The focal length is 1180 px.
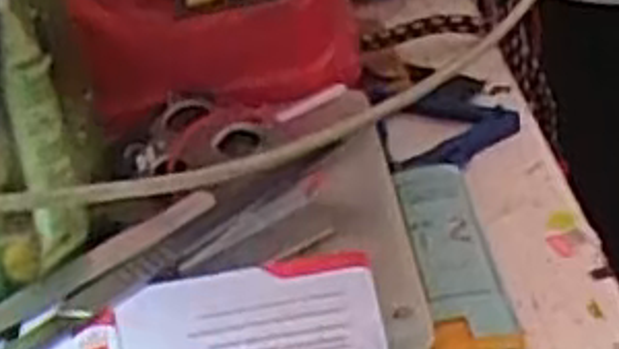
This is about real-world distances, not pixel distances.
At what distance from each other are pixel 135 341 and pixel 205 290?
22mm

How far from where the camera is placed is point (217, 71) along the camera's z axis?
33.4 cm

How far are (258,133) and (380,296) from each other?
74mm

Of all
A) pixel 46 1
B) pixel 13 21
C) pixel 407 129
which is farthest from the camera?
pixel 407 129

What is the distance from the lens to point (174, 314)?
274 mm

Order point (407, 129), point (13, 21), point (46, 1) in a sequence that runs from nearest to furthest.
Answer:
point (13, 21) → point (46, 1) → point (407, 129)

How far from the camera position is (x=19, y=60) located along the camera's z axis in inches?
10.43

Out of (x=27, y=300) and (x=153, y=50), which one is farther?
(x=153, y=50)

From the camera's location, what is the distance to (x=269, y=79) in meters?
0.338

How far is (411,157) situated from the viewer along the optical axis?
35.4 cm

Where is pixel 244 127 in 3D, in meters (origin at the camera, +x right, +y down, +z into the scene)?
(-0.018, -0.013, 0.326)

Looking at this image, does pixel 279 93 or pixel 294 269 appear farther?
pixel 279 93

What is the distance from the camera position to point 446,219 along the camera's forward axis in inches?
12.68

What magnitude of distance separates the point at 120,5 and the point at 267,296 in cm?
11.3

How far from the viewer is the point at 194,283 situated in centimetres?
28.1

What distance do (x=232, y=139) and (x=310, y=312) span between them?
0.073 m

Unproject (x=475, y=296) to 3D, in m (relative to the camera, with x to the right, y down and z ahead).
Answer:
(0.041, 0.030, 0.296)

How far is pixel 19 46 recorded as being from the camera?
0.264m

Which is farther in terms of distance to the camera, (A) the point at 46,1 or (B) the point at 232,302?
(A) the point at 46,1

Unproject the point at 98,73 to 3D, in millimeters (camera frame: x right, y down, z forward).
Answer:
(-61, -29, 336)

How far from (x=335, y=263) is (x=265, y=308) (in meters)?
0.022

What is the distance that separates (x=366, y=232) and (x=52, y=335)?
0.081m

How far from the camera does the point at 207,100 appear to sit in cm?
33.8
